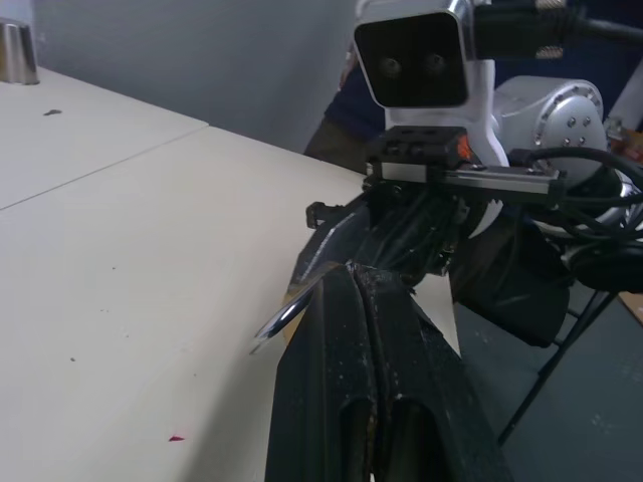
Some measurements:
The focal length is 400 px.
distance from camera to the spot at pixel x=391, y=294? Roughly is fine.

around 8 centimeters

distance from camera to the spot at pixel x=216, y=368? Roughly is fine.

around 21 centimeters

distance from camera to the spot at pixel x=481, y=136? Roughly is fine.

around 16 centimeters

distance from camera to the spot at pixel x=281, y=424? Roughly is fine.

around 6 centimeters

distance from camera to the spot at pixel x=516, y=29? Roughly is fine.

around 12 centimeters

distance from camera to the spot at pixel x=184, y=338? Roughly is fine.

around 22 centimeters

